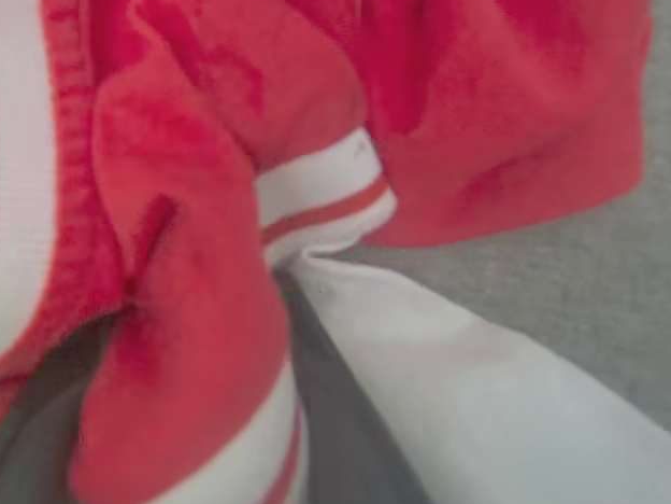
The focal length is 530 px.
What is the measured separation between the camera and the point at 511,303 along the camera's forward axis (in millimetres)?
102

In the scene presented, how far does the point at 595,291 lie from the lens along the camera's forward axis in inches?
4.14

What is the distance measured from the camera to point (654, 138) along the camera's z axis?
0.109m

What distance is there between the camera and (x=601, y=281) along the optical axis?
105 mm

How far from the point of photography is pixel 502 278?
4.03 inches

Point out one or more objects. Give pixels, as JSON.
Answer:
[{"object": "garment", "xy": [217, 73]}]
